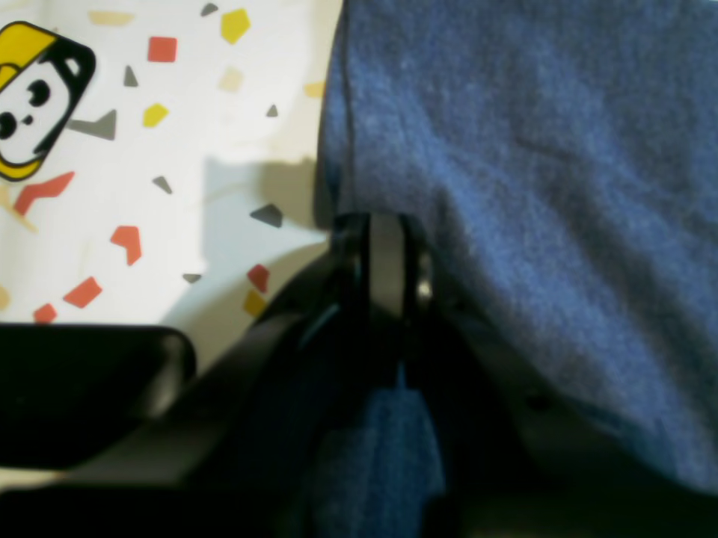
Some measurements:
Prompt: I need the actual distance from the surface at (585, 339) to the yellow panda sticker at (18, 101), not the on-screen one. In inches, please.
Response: Roughly 7.5 inches in a straight line.

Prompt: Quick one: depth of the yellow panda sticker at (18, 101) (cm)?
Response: Its depth is about 13.3 centimeters.

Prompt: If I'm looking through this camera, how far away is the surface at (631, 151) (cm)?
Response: It's about 12.5 centimeters away.

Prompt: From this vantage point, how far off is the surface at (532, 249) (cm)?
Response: Its depth is about 12.2 centimeters.

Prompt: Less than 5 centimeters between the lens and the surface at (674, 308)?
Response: no

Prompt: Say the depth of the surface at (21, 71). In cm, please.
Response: 13.5 centimeters or so.

